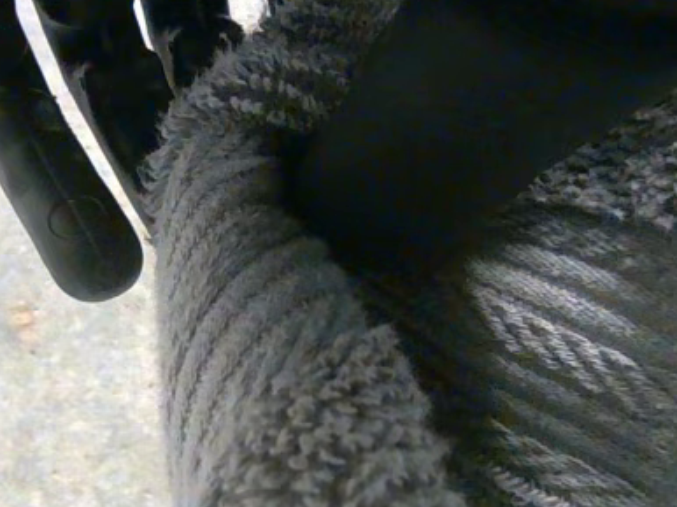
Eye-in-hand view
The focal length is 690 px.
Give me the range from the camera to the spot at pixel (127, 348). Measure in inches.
27.4in
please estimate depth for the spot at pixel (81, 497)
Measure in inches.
26.1in
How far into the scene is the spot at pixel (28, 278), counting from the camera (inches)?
26.6in
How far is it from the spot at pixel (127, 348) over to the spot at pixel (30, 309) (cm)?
10.4cm
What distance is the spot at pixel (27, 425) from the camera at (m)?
0.658m
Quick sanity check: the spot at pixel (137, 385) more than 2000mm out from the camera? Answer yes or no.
No
